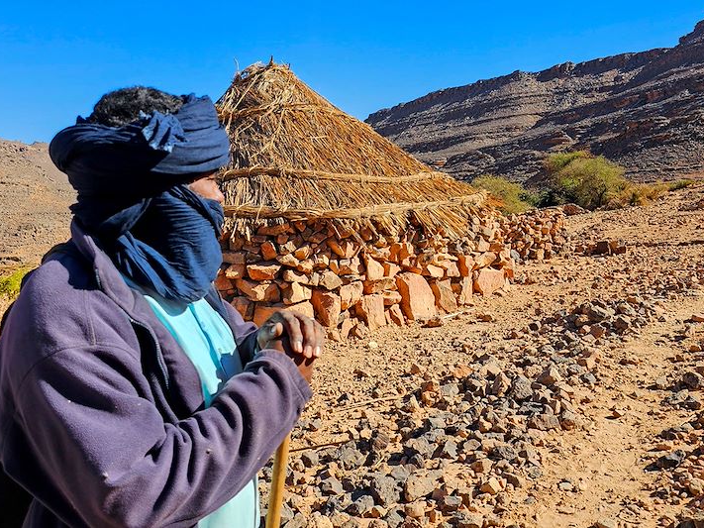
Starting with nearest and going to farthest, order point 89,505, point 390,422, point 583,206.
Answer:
point 89,505 < point 390,422 < point 583,206

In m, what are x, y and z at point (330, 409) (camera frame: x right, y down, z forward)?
(-0.15, 1.00, 4.07)

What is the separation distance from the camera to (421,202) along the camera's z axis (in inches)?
251

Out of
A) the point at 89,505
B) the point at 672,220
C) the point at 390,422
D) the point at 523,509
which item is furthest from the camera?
the point at 672,220

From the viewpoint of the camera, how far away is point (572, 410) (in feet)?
11.8

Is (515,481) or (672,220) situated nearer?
(515,481)

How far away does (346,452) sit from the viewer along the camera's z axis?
3.30 meters

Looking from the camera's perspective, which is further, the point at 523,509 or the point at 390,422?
the point at 390,422

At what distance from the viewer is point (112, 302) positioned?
98 cm

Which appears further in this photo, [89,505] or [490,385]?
[490,385]

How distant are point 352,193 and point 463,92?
69.4 meters

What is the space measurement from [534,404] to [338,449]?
1240 millimetres

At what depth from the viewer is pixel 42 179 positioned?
34359 mm

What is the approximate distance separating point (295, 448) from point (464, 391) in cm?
123

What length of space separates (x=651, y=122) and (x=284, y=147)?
35.3m

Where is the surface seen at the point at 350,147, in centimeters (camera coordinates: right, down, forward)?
(-2, -128, 654)

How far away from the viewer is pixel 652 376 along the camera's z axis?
4092mm

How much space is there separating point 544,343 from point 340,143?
302 centimetres

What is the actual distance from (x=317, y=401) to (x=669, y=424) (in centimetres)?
224

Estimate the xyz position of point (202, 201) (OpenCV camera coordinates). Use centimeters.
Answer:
(-31, -13, 123)

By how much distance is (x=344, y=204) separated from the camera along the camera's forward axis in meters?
5.70

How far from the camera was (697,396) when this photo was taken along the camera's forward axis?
3.67 meters

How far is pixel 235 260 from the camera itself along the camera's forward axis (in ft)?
18.5
